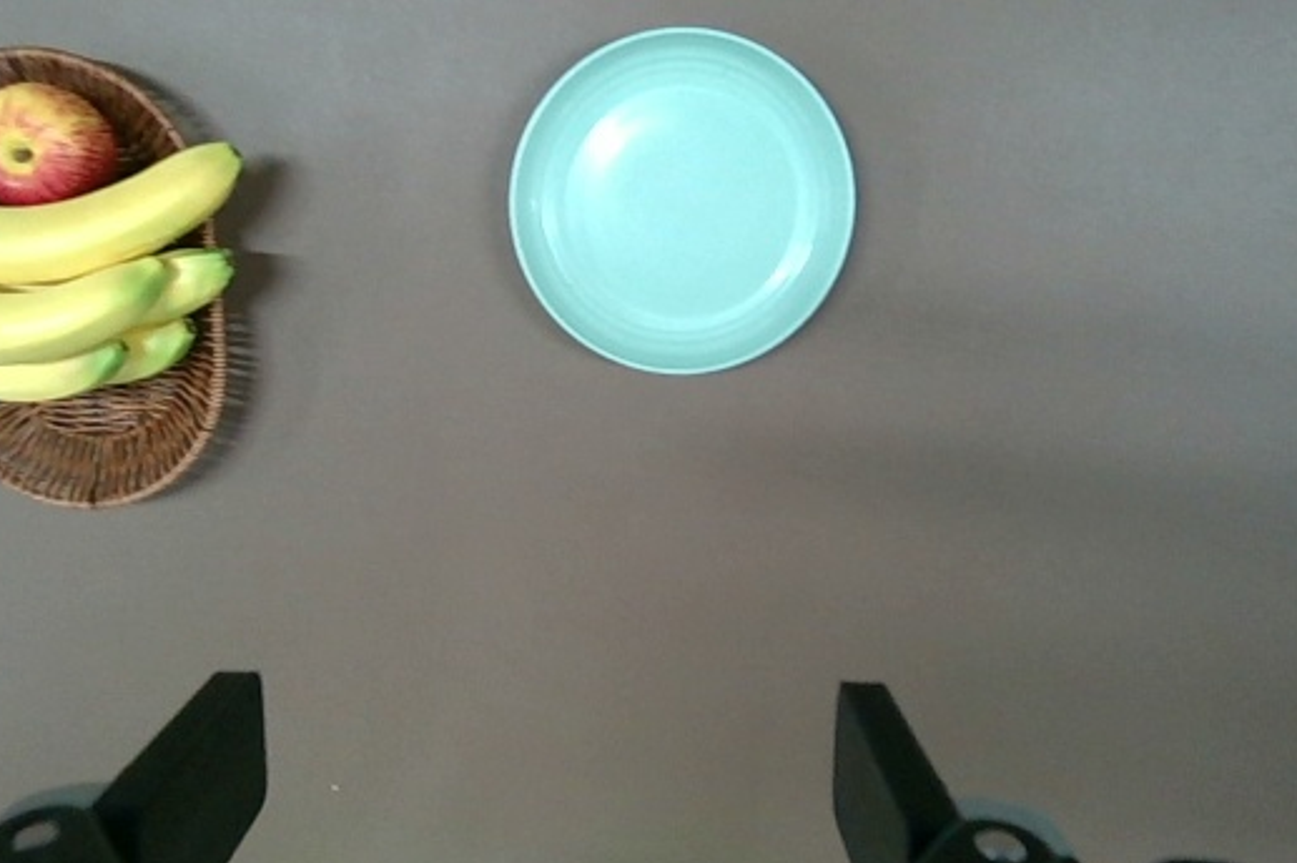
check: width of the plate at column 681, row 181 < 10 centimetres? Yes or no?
No

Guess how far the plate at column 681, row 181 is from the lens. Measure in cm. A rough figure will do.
58 centimetres from the camera.

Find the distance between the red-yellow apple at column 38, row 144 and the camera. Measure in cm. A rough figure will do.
It's about 53 centimetres away.

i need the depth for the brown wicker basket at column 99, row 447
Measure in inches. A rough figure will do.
25 inches or so.

